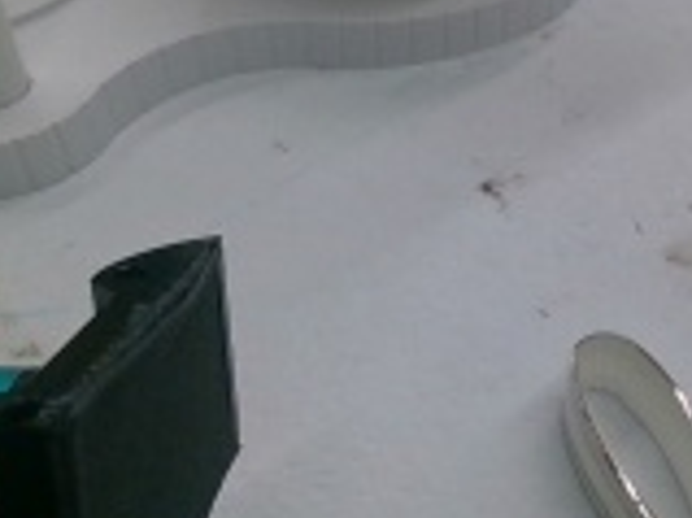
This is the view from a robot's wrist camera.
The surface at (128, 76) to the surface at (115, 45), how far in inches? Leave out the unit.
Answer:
0.5
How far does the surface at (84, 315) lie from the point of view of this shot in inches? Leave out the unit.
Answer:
8.6
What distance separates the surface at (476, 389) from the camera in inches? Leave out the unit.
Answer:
7.8
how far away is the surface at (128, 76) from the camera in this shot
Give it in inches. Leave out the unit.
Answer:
10.6
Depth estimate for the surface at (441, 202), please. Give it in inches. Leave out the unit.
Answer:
9.4
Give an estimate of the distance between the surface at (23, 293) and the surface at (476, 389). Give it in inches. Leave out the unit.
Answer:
4.2
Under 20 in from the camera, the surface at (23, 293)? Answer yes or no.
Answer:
Yes.
